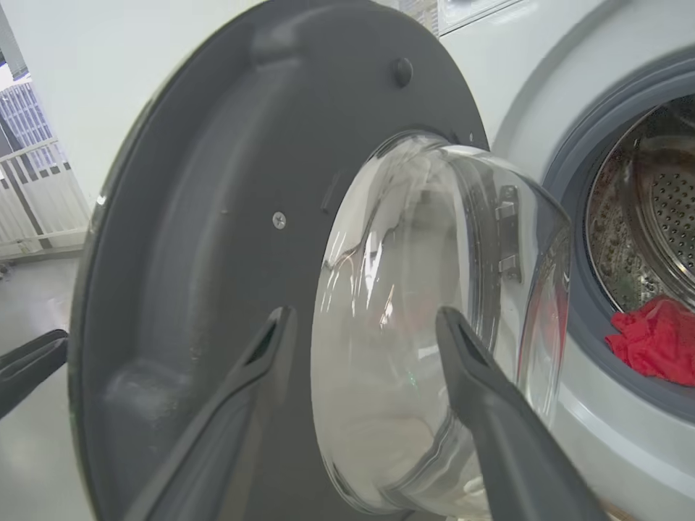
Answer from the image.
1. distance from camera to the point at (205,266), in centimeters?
Approximately 11.9 centimeters.
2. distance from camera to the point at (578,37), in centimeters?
Approximately 28.8 centimeters.
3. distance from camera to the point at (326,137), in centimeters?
Approximately 16.1 centimeters.
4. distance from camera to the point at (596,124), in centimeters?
Approximately 30.8 centimeters.
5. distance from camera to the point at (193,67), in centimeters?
Approximately 12.5 centimeters.
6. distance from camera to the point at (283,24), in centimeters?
Approximately 14.4 centimeters.
